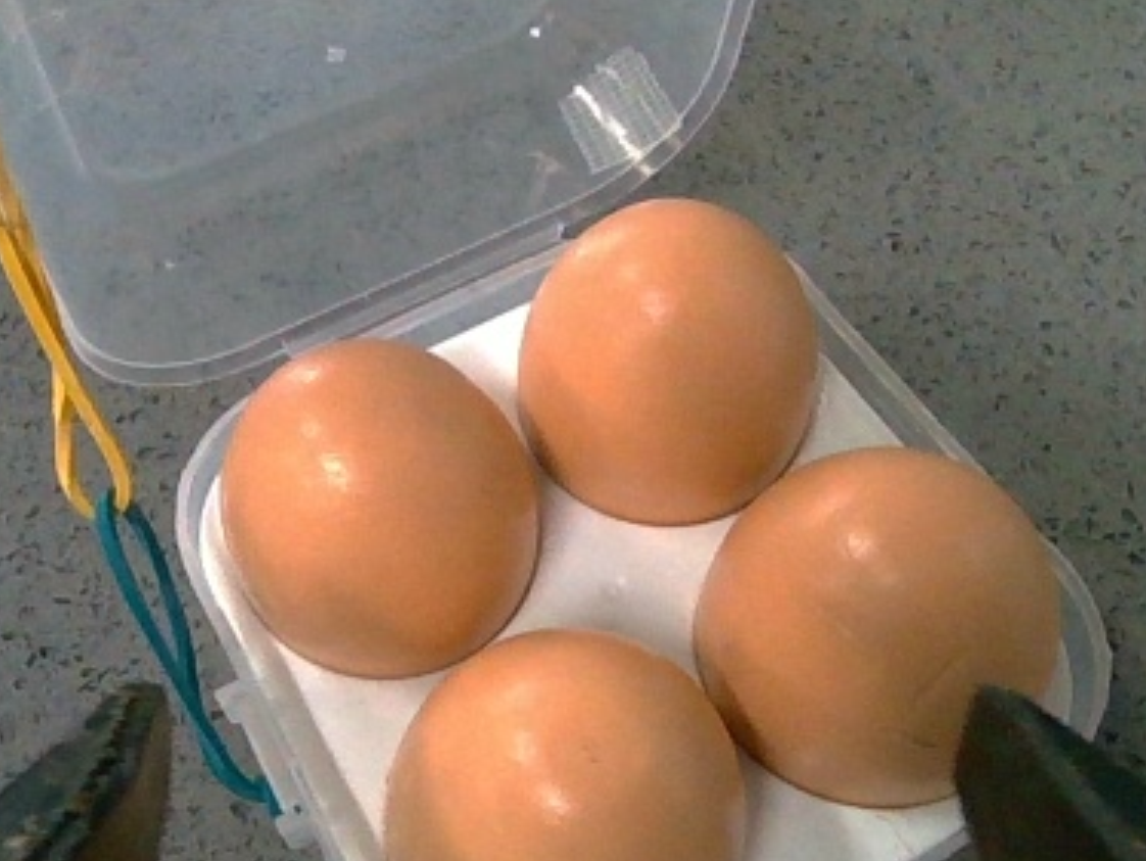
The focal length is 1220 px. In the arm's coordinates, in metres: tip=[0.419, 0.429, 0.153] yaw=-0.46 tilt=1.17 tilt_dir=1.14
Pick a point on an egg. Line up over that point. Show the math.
Egg: pixel (565, 819)
Going straight down, the gripper lands at: (535, 856)
Offset right in the picture ≈ 0.004 m
Offset up in the picture ≈ 0.003 m
Picture right, in the arm's axes = (cos(yaw), sin(yaw)) = (cos(-0.46), sin(-0.46)) = (0.896, -0.444)
Picture up, in the arm's axes = (-sin(yaw), cos(yaw)) = (0.444, 0.896)
Move = offset right × picture right + offset up × picture up = 0.004 × (0.896, -0.444) + 0.003 × (0.444, 0.896) = (0.005, 0.001) m
New position = tip + move = (0.419, 0.429) + (0.005, 0.001) = (0.424, 0.430) m
Distance to move = √(0.005² + 0.001²) = 0.005 m
Lined up before the move (within 0.02 m)? 0.005 < 0.02, so yes
